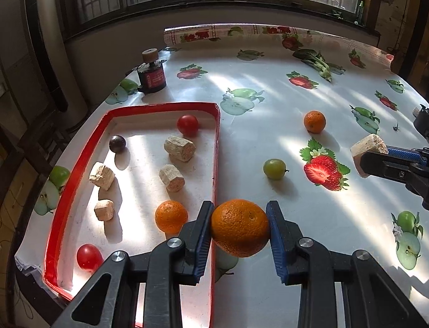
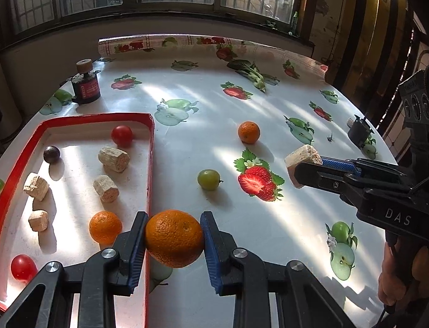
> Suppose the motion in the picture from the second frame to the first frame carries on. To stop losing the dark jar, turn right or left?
right
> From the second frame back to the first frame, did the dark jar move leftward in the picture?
no
